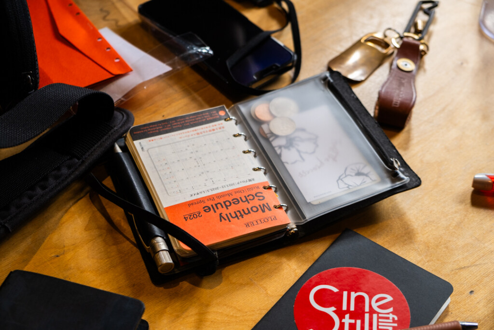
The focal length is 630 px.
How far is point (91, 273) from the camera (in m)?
0.430
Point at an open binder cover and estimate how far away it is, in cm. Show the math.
Location: (266, 166)
Endpoints: (149, 188), (392, 147)
Span in the image = sqrt((392 - 149)**2 + (188 - 147)**2) = 246 px
Actual span ~ 18.5 cm
Distance from the camera = focal length * actual span / span in the image = 630 * 18.5 / 246 = 47.4 cm
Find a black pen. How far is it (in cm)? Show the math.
Location: (144, 202)
Endpoints: (115, 144), (167, 272)
Span in the image = sqrt((167 - 115)**2 + (272 - 144)**2) = 138 px
Actual span ~ 9.7 cm
Distance from the camera = focal length * actual span / span in the image = 630 * 9.7 / 138 = 44.3 cm
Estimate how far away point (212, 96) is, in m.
0.549
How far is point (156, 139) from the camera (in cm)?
47.3
